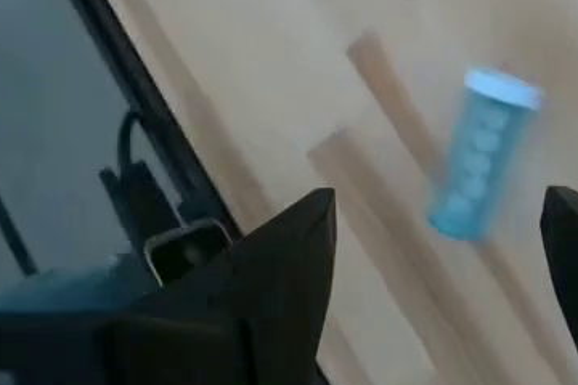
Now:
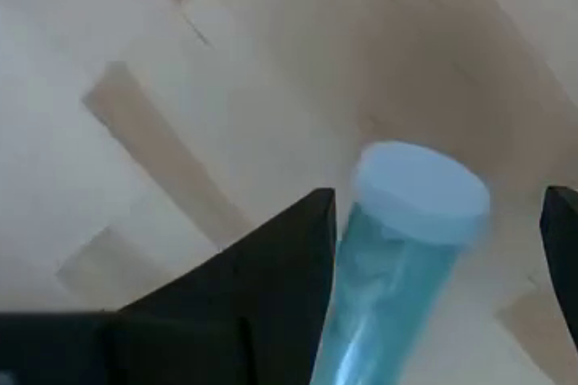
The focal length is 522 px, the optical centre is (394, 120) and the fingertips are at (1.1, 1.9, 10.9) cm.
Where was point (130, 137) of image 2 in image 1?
[367, 72]
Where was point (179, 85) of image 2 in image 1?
[401, 42]
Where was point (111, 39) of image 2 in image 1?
[366, 13]
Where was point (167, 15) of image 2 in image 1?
[400, 4]
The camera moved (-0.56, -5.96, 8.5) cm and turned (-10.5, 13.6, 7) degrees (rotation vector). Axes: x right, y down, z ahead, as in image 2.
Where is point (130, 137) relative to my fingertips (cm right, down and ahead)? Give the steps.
In image 1: (367, 72)
Lens distortion: small
With the camera's turn undone = (367, 72) rotated by (10.5, -13.6, -7) degrees = (223, -20)
Shift in y = -20 - 137 = -157 px
Pixels from centre = -20 - 120 = -140 px
Depth = (focal length * move down - pixels from centre * move ahead) / shift = (522 * (-5.96) - (-140) * 8.5) / (-157) = (-3111.12 - (-1190)) / (-157) = -1921.12 / (-157) = 12.2 cm
Right of the camera = (x - centre x) * depth / focal length = (130 - 394) * 12.2 / 522 = -6.2 cm
Down from the camera = (y - centre y) * depth / focal length = (137 - 120) * 12.2 / 522 = 0.4 cm
From the fingertips = (right, down, depth) - fingertips = (-6.2, 0.4, 12.2) - (1.1, 1.9, 10.9) = (-7.3, -1.5, 1.3) cm
Would the fingertips close on that exact spot? no
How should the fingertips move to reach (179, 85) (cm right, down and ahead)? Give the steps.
In image 1: (401, 42)
Lens distortion: small
With the camera's turn undone = (401, 42) rotated by (10.5, -13.6, -7) degrees = (256, -56)
Shift in y = -56 - 85 = -141 px
Pixels from centre = -56 - 120 = -176 px
Depth = (focal length * move down - pixels from centre * move ahead) / shift = (522 * (-5.96) - (-176) * 8.5) / (-141) = (-3111.12 - (-1496)) / (-141) = -1615.12 / (-141) = 11.5 cm
Right of the camera = (x - centre x) * depth / focal length = (179 - 394) * 11.5 / 522 = -4.7 cm
Down from the camera = (y - centre y) * depth / focal length = (85 - 120) * 11.5 / 522 = -0.8 cm
From the fingertips = (right, down, depth) - fingertips = (-4.7, -0.8, 11.5) - (1.1, 1.9, 10.9) = (-5.8, -2.7, 0.6) cm
Would the fingertips close on that exact spot? no
